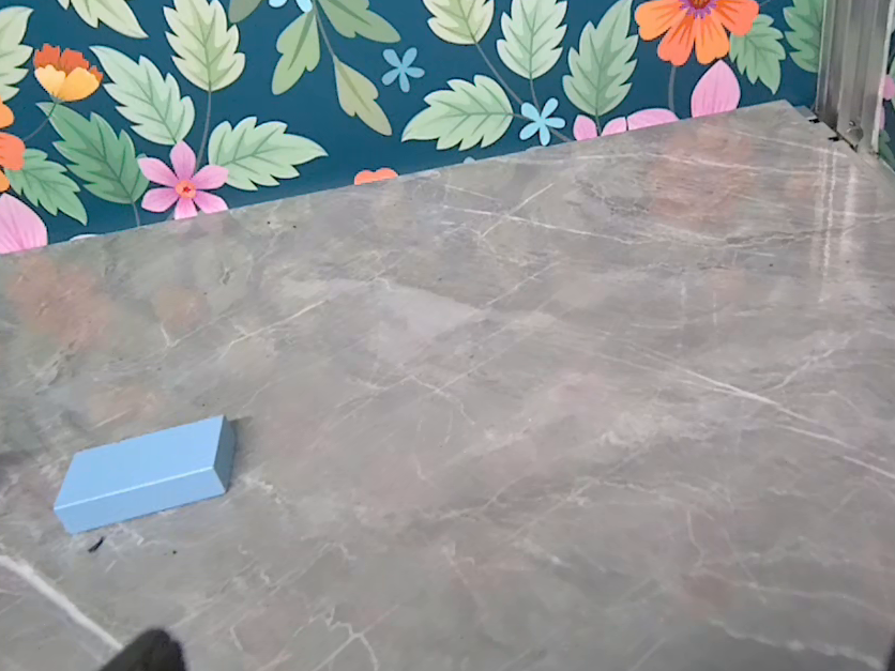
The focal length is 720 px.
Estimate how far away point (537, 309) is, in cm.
35.8
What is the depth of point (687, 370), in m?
0.310
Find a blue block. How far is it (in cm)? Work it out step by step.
Pixel: (167, 469)
Edges: (57, 498), (232, 453)
Size in pixels = sqrt((232 - 57)**2 + (498 - 453)**2) = 181 px
Physical size ~ 6.8 cm
Distance = focal length * physical size / size in pixels = 720 * 6.8 / 181 = 27.0 cm
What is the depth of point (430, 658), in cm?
22.3
